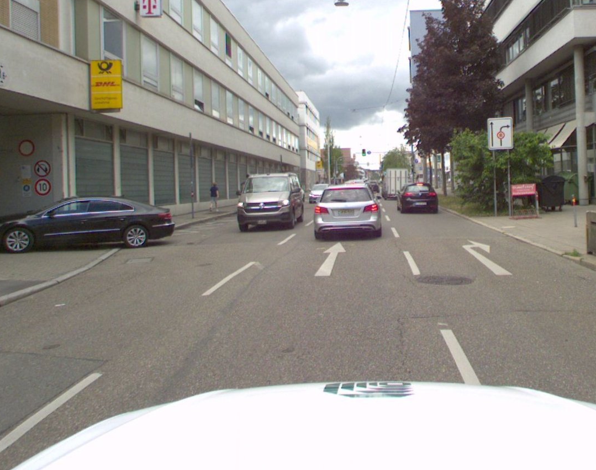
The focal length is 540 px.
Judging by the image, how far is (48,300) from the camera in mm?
8586

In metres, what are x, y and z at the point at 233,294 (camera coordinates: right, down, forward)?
(-0.83, 0.78, 7.69)

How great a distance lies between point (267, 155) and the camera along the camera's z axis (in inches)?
1943

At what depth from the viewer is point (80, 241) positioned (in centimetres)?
1467

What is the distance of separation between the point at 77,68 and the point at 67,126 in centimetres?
210

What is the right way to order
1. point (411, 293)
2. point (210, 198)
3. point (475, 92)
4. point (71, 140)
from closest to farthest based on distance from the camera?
point (411, 293)
point (71, 140)
point (475, 92)
point (210, 198)

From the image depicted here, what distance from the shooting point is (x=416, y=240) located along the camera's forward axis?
1325 centimetres

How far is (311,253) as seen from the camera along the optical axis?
11.5 metres

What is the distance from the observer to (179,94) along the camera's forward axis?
27527 mm

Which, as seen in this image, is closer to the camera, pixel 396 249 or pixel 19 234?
pixel 396 249

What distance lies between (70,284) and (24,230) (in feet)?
17.4

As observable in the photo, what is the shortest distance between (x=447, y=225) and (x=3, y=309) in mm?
13220

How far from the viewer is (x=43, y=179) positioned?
1885cm

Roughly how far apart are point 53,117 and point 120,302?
42.7ft

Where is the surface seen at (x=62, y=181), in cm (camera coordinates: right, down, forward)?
(-769, -185, 1878)

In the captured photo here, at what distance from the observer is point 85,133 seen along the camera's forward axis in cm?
2040

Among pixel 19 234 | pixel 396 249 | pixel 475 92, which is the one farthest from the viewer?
pixel 475 92

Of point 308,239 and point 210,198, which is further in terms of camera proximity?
point 210,198

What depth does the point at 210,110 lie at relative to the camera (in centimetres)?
3261

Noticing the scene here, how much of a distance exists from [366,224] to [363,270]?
4583 millimetres

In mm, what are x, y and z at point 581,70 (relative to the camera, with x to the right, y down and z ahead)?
(12488, -7070, 21588)

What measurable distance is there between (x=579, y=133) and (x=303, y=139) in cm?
5925

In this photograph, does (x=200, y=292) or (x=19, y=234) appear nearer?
(x=200, y=292)
